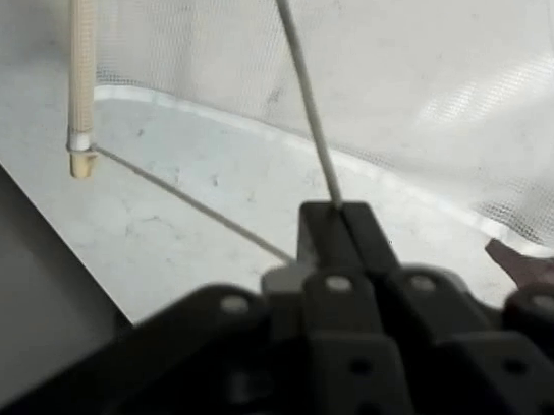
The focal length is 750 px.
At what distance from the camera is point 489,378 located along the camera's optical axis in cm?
9.9

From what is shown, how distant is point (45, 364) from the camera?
0.52 m

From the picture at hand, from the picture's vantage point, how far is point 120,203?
510mm

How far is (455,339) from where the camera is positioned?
0.357ft

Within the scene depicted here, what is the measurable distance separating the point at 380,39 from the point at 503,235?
151mm

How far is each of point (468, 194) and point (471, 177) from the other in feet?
0.04

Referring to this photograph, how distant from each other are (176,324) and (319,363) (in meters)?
0.03

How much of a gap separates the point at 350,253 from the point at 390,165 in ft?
1.05

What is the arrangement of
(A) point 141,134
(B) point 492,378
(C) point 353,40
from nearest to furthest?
(B) point 492,378, (C) point 353,40, (A) point 141,134

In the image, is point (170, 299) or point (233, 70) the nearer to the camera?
point (233, 70)

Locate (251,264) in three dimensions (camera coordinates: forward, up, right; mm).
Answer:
(526, -40, -19)

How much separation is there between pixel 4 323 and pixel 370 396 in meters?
0.45

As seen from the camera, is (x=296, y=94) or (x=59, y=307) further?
(x=59, y=307)

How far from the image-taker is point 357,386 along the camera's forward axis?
3.80 inches

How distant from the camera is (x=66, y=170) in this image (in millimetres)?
500

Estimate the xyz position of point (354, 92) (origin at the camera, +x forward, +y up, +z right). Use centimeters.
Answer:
(43.0, 6.6, 4.4)

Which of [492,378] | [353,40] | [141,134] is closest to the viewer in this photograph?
[492,378]

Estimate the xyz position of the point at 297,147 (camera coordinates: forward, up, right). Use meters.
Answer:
(0.459, 0.037, 0.012)

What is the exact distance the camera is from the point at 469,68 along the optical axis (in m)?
0.41

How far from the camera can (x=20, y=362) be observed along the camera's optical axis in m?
0.50

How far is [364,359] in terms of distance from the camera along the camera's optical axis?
0.10 meters

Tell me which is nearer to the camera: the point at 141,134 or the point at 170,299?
the point at 141,134
